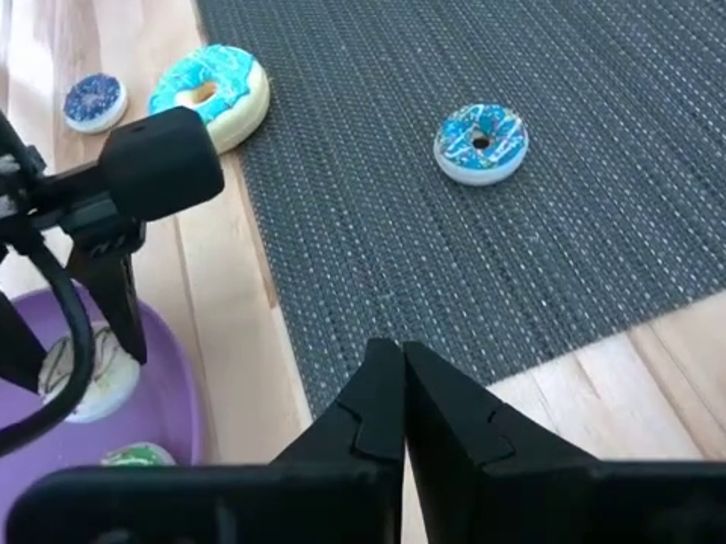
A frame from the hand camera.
[request] For this image, determine the depth of the point at (534,438). I need it in centimetres.
[reply] ~6.4cm.
[request] What depth would a depth sensor at the camera report for the point at (105,443)? I need it in centimetres.
[reply] ~24.4cm.
[request] Depth estimate for the point at (292,102), please. I need it in centimetres.
[reply] ~32.8cm.
